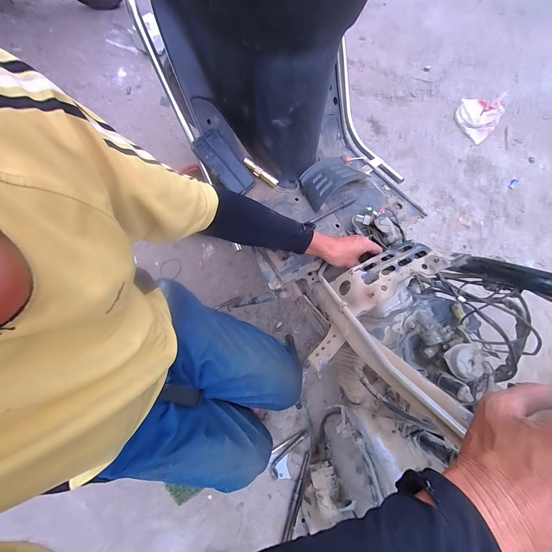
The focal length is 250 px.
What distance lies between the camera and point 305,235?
483 millimetres

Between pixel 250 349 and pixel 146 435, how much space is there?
0.826 feet

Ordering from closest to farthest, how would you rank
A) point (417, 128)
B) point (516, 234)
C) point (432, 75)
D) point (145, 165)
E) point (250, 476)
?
point (145, 165)
point (250, 476)
point (516, 234)
point (417, 128)
point (432, 75)

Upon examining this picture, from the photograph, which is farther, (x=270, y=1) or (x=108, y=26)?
(x=108, y=26)

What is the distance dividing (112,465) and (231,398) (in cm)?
23.4

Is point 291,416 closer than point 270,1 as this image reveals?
No

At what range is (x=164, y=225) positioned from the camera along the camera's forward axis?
0.348 metres

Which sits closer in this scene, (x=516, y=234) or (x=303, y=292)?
(x=303, y=292)

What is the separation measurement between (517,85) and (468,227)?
2.958ft

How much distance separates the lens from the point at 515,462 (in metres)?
0.177

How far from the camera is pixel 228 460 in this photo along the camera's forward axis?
1.766ft

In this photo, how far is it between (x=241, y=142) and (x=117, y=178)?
0.438m

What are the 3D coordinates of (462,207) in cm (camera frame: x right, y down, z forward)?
(75.0, -27.5, 99.9)

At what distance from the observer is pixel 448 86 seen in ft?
4.019

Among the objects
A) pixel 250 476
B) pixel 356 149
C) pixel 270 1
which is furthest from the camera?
pixel 356 149

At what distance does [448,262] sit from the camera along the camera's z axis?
1.579 ft

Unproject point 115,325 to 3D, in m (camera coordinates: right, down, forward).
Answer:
(-0.220, 0.068, 0.342)

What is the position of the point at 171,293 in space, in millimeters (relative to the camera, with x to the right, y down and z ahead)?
(-229, 39, 546)

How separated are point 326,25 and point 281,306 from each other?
68.9cm

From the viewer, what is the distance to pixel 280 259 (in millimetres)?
565

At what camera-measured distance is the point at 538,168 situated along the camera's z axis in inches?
42.69

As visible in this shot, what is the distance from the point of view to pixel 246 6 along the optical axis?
0.367 m

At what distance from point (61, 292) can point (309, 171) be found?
58.7 centimetres
